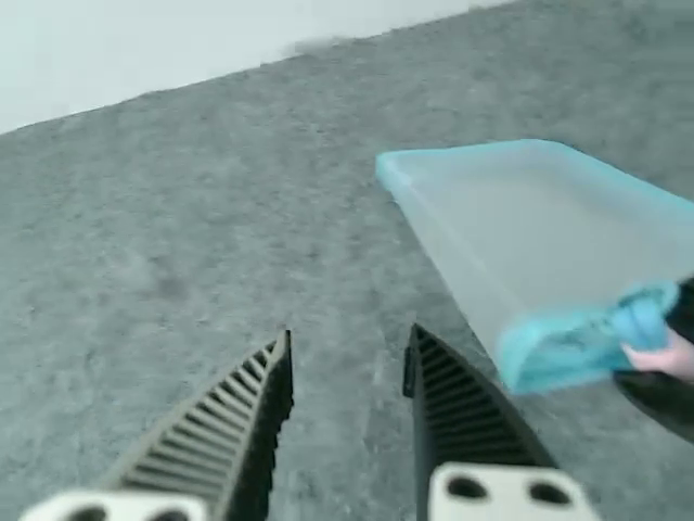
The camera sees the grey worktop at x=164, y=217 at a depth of 35.8 centimeters.
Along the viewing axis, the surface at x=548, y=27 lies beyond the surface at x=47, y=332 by 11.5 centimeters.
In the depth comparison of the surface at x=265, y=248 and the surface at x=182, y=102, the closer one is the surface at x=265, y=248.
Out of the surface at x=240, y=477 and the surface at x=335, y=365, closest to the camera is the surface at x=240, y=477.
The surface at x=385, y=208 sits 34.5 centimeters from the camera.
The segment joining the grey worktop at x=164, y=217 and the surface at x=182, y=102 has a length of 12.5 centimeters.
